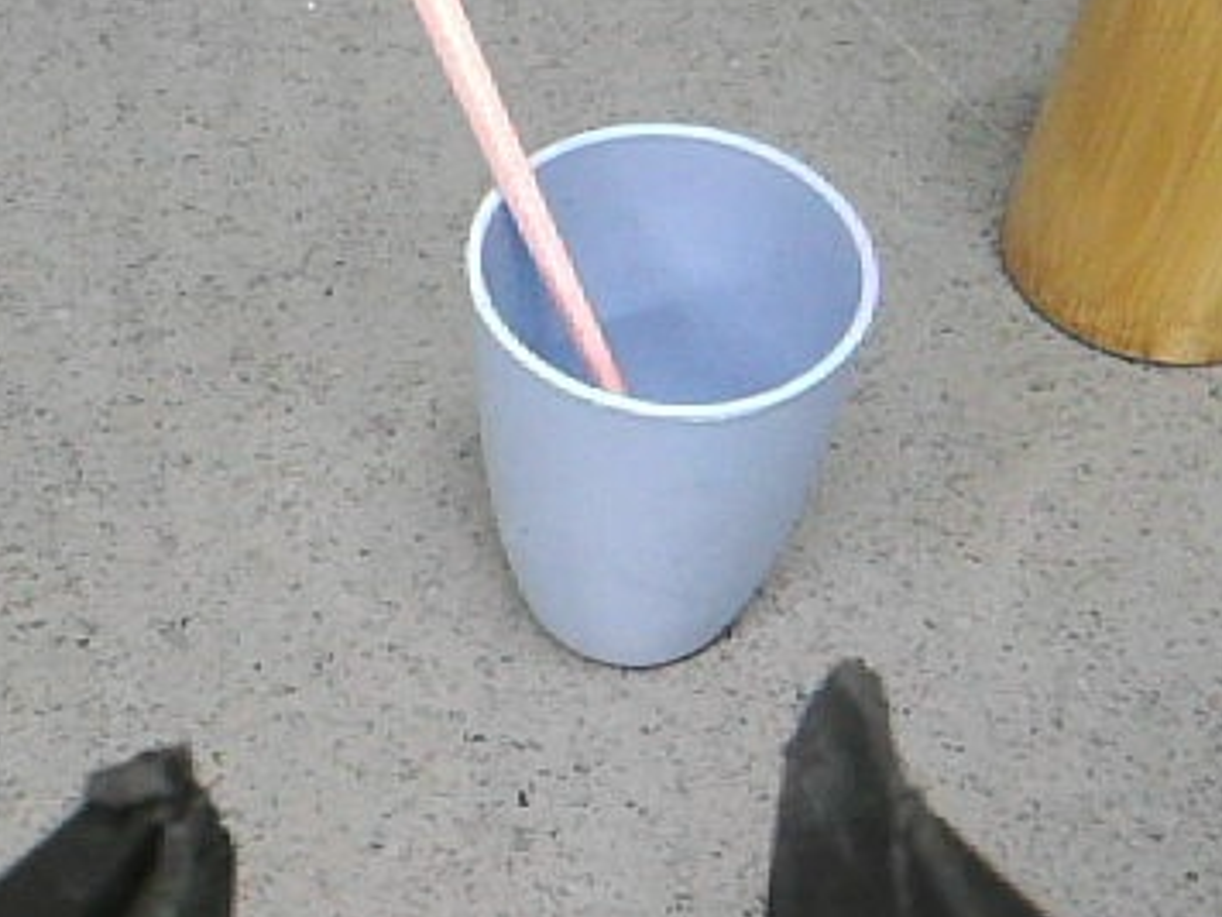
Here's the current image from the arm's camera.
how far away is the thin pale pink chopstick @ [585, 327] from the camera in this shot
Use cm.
The depth is 34.0 cm.
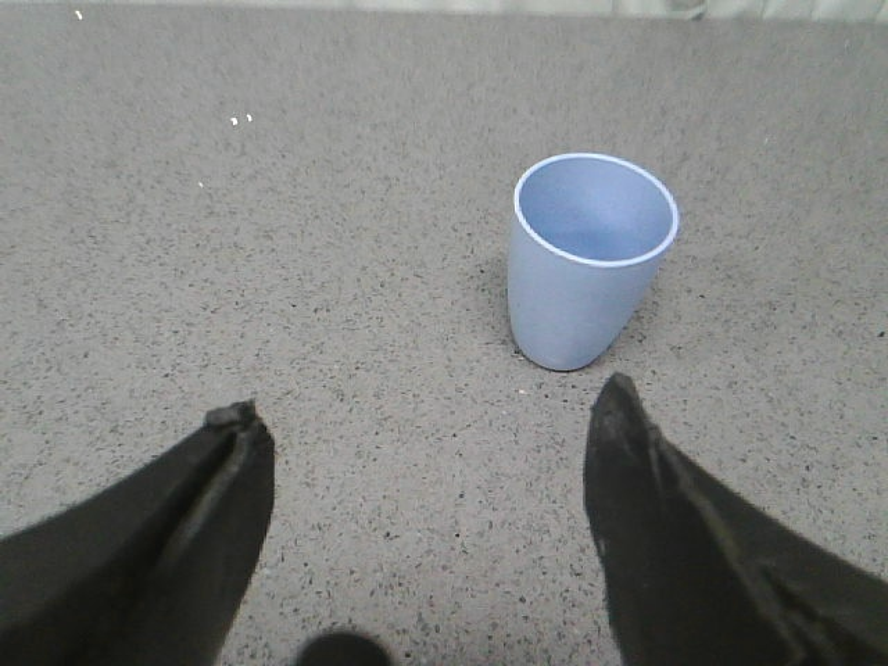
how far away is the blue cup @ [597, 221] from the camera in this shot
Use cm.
The depth is 37.6 cm.
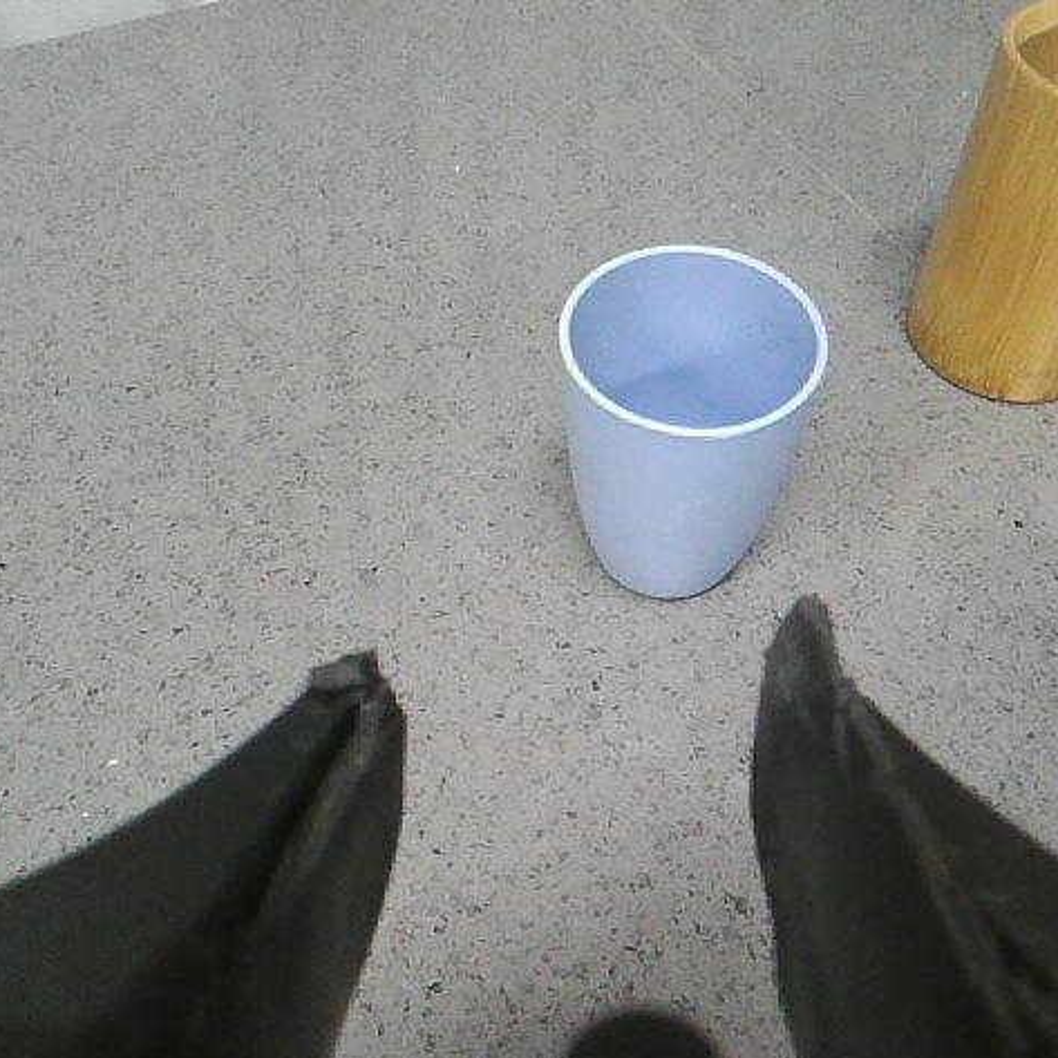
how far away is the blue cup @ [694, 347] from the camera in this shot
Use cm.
The depth is 36.7 cm.
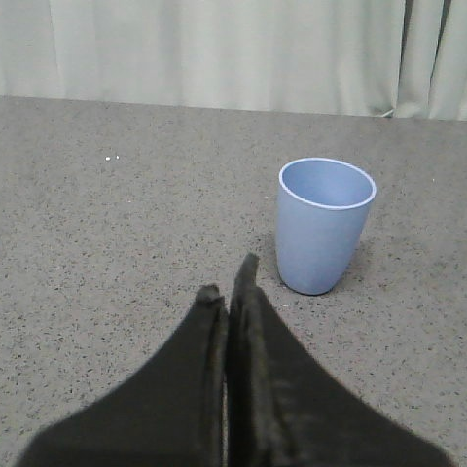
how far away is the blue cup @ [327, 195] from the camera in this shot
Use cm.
The depth is 43.4 cm.
